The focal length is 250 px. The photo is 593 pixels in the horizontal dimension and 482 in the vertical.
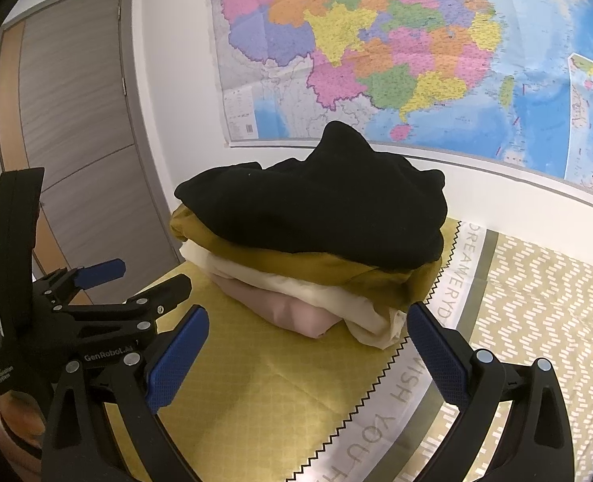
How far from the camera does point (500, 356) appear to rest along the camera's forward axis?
0.185 m

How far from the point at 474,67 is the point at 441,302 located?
31.3 centimetres

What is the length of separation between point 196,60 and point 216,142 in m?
0.276

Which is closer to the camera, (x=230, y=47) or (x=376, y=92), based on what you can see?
(x=376, y=92)

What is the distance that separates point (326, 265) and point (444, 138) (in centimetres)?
24.6

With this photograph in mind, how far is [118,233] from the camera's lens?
0.924 metres

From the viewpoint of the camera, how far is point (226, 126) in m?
0.596

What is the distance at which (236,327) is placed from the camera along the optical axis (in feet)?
0.975

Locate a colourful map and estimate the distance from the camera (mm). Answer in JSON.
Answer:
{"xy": [386, 58], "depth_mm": 268}

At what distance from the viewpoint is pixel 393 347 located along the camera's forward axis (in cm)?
23.4

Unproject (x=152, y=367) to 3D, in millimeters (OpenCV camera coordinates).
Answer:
(-47, 41, 63)

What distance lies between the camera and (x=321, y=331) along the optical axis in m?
0.249

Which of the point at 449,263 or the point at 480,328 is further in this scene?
the point at 449,263

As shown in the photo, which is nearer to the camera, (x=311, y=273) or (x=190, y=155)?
(x=311, y=273)

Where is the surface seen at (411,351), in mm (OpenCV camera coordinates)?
(122, 119, 224)

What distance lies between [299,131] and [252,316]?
34.8cm

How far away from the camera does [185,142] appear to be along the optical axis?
31.50 inches

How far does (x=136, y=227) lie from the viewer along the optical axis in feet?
3.279
